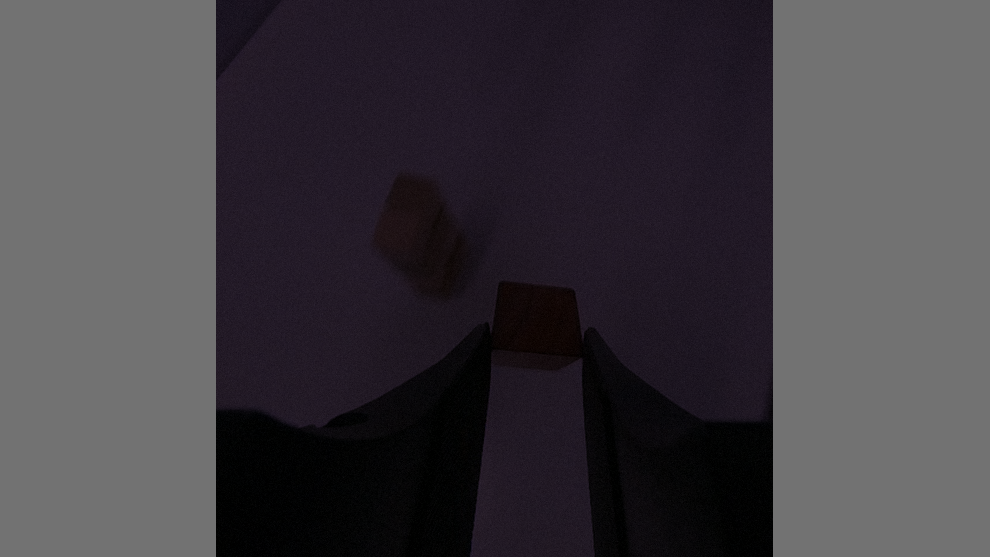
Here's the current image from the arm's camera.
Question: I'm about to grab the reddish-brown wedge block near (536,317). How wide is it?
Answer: 29 mm

